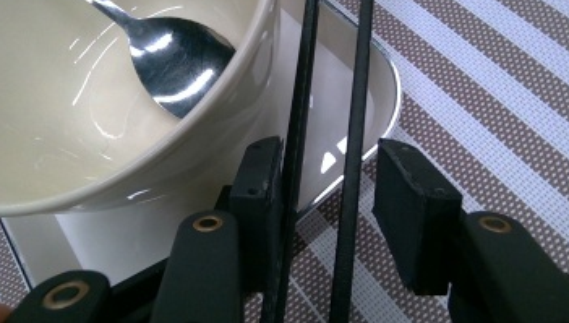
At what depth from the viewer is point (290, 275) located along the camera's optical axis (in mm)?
130

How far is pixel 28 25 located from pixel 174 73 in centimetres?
6.0

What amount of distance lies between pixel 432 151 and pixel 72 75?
15.1cm

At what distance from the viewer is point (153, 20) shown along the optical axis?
0.131 metres

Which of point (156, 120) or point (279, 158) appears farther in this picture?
point (156, 120)

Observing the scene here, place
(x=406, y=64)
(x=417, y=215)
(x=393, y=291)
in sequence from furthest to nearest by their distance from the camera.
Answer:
(x=406, y=64), (x=393, y=291), (x=417, y=215)

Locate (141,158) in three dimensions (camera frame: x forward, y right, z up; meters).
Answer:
(0.077, -0.031, 0.001)

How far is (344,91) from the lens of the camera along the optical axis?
0.141 m

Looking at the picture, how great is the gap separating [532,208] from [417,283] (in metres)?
0.072

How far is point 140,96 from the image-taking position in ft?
0.491

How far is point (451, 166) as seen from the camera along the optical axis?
5.01 inches

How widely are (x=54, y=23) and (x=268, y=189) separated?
12.3cm

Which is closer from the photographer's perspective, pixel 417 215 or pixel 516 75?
pixel 417 215

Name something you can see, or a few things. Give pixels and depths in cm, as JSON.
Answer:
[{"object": "small white dish", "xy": [380, 94], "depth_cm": 13.1}, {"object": "bowl", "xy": [101, 75], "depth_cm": 15.5}]

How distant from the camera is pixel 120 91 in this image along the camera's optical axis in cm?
15.2

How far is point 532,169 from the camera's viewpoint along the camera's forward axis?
121 mm

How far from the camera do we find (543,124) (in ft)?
0.407

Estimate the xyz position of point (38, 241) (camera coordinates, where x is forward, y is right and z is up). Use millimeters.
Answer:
(145, -99, -32)
